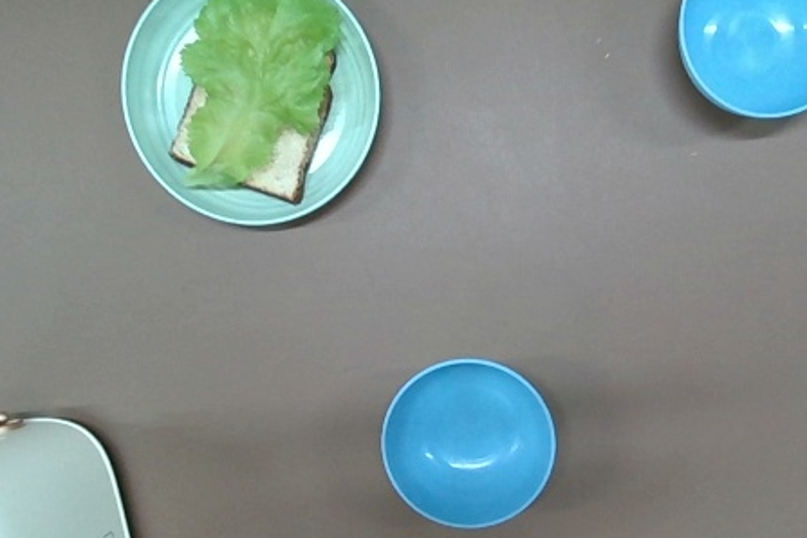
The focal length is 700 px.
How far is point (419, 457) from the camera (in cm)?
57.1
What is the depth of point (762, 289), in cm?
57.3
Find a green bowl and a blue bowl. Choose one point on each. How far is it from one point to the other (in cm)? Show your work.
Green bowl: pixel (154, 83), depth: about 54.4 cm
Blue bowl: pixel (771, 13), depth: about 53.5 cm
Offset across the image: about 48.3 cm
Depth offset = 54.4 - 53.5 = 0.9 cm
Distance = sqrt(offset across the image^2 + depth offset^2) = sqrt(48.3^2 + 0.9^2) = 48.3 cm
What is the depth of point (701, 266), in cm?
57.1
